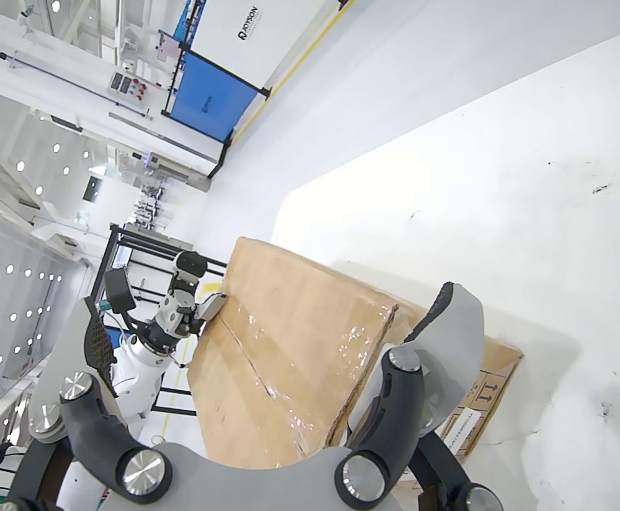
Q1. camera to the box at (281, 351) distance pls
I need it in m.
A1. The camera is separated from the box at (281, 351) by 0.26 m.

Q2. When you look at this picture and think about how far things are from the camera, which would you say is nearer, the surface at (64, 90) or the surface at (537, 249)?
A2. From the camera's viewpoint, the closer of the surface at (64, 90) and the surface at (537, 249) is the surface at (537, 249).

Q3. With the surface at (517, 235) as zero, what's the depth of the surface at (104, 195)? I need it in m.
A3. Measured from the camera, the surface at (104, 195) sits behind the surface at (517, 235) by 4.66 m.

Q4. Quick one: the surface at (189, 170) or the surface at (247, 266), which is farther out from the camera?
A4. As for the surface at (247, 266) and the surface at (189, 170), the farther away is the surface at (189, 170).

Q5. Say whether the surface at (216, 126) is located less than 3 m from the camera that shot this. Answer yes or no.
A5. no

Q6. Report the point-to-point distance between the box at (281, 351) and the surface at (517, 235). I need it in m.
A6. The straight-line distance between the box at (281, 351) and the surface at (517, 235) is 0.24 m.

